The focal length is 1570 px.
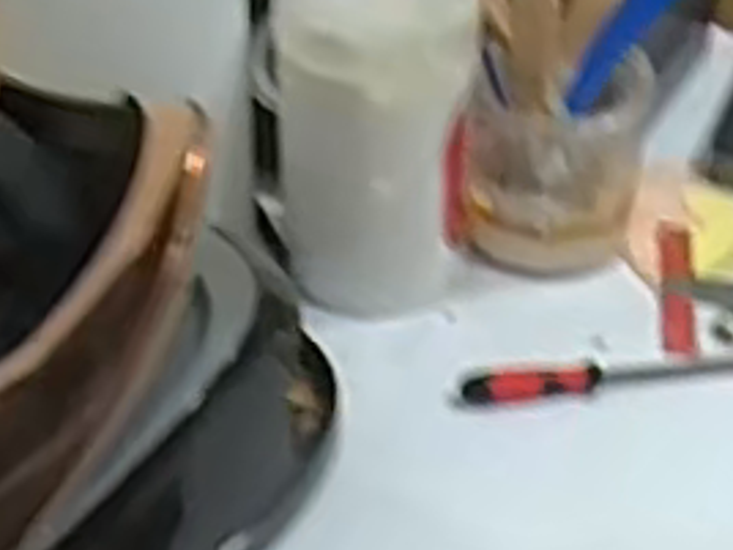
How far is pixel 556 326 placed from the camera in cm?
69.5

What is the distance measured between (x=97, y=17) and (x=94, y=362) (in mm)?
140

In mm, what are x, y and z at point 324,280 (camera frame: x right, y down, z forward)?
(-19, 2, 688)

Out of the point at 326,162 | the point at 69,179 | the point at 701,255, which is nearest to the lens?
the point at 69,179

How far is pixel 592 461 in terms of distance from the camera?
640mm

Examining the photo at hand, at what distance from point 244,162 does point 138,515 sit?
0.211m

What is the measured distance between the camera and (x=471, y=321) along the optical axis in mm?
696

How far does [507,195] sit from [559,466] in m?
0.131

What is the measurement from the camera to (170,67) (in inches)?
24.51

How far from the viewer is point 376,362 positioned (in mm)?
670

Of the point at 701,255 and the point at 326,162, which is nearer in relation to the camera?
the point at 326,162

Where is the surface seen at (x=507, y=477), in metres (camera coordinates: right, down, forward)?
(0.057, 0.082, 0.635)

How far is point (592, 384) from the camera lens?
663mm

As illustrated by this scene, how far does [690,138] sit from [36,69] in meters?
0.368

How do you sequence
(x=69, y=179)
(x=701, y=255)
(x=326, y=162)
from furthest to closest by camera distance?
1. (x=701, y=255)
2. (x=326, y=162)
3. (x=69, y=179)

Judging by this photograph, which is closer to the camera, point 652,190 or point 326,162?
point 326,162

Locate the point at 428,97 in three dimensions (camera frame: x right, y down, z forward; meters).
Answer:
(0.025, -0.073, 0.640)

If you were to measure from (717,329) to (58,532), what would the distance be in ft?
1.040

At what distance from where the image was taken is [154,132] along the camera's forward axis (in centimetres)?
54.7

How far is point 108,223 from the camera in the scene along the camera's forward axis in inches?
20.71

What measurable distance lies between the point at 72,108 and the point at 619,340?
0.293 metres

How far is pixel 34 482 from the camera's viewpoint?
1.714ft
